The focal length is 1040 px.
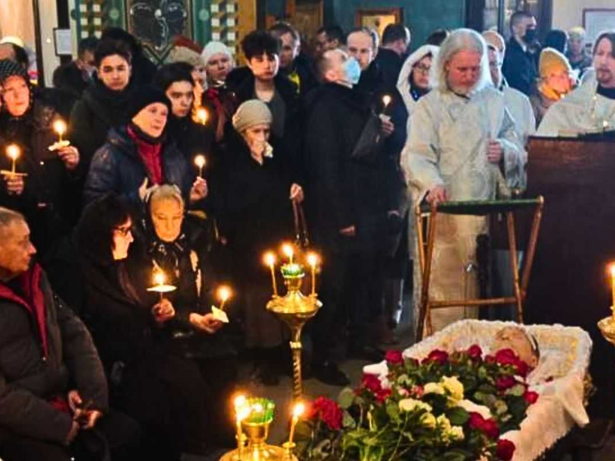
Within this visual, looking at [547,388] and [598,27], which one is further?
[598,27]

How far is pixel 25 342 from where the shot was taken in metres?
2.51

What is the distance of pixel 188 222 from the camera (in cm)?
332

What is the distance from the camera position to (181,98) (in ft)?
11.2

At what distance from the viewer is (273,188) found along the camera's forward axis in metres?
3.73

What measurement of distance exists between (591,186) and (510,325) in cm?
61

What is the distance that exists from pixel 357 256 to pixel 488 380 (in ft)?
4.37

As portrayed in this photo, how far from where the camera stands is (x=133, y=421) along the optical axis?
9.52 ft

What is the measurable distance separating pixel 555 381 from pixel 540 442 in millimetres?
269

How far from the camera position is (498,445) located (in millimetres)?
2330

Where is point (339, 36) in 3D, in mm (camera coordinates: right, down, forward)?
(121, -743, 3975)

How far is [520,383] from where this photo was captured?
2.76m

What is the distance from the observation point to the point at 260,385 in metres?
3.68

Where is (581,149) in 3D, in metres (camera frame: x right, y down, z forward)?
(0.91, -0.27, 3.44)

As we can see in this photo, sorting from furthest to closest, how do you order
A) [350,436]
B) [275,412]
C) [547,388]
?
[275,412] → [547,388] → [350,436]

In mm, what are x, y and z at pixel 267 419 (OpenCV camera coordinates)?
(-74, 353, 1945)

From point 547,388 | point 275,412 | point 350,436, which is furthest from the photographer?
point 275,412

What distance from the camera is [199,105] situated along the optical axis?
11.6 feet

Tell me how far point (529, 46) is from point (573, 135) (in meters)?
0.40

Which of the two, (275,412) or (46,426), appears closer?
(46,426)

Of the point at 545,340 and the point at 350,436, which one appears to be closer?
the point at 350,436

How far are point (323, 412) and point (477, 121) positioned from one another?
5.65 ft

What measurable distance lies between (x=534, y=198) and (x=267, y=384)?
3.73 feet
